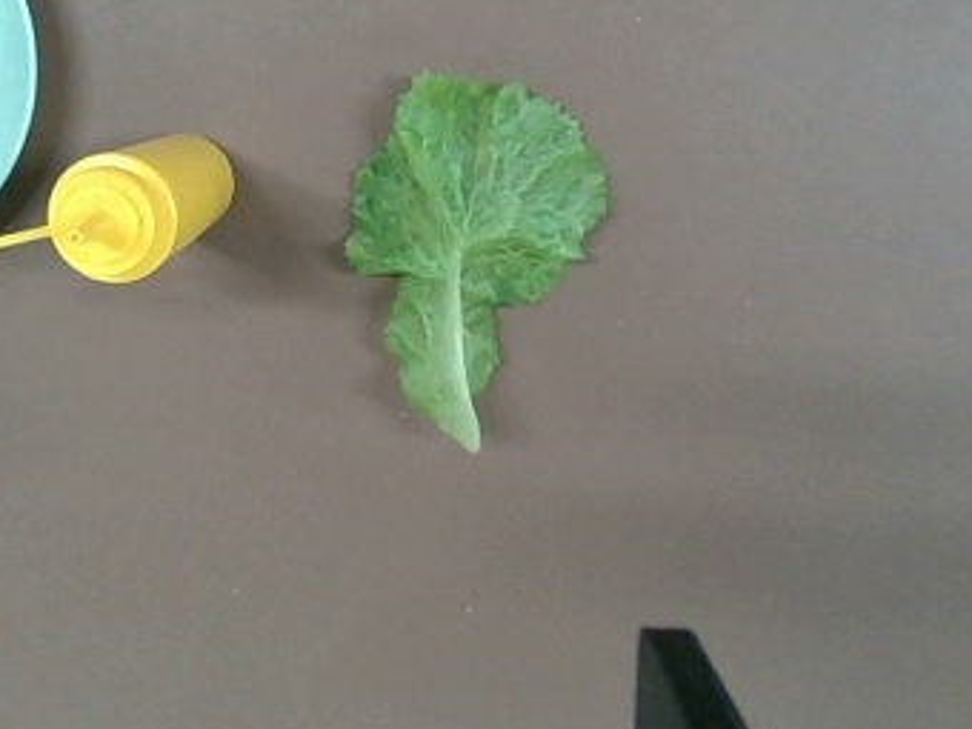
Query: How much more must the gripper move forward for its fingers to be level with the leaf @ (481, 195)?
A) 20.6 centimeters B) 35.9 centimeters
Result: B
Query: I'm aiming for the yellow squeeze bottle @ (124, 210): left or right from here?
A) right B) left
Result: B
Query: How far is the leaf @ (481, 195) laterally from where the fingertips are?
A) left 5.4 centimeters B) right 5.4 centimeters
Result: B
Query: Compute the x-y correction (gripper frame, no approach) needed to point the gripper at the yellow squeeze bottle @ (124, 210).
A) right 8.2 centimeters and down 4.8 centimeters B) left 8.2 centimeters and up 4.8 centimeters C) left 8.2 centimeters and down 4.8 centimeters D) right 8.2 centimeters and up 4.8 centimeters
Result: B
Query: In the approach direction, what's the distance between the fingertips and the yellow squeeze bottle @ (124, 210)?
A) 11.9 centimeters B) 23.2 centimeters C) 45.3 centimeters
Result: B
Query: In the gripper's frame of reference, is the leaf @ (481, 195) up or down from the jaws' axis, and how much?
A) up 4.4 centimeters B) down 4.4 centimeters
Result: A
